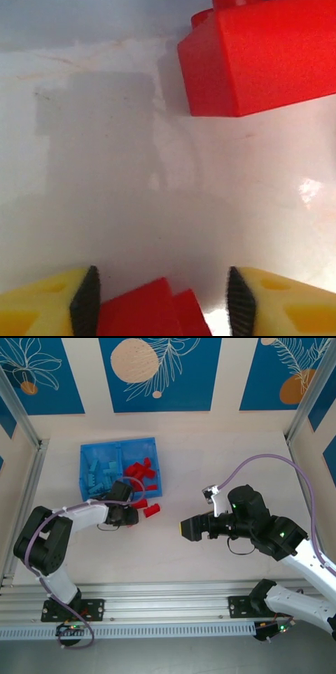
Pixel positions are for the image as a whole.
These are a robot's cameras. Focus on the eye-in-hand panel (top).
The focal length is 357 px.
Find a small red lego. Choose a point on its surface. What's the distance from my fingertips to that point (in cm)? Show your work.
Where the fingertips would meet: at (164, 285), depth ≈ 9.4 cm
Small red lego: at (153, 325), depth ≈ 7.6 cm
Forward = object depth - fingertip depth = 7.6 - 9.4 = -1.8 cm
Right of the fingertips ≈ -0.3 cm
Down from the fingertips ≈ 0.2 cm
Total distance = √(forward² + right² + down²) = √((-1.8)² + (-0.3)² + 0.2²) = 1.8 cm
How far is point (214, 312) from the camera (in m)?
0.10
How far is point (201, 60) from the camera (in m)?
0.07
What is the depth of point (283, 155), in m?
0.10
